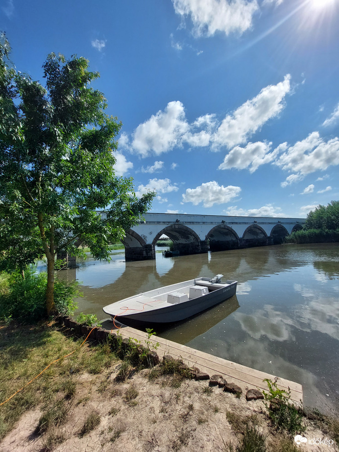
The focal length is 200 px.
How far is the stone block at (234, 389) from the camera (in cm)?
260.0
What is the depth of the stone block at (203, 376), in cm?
284.4
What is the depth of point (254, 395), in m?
2.482
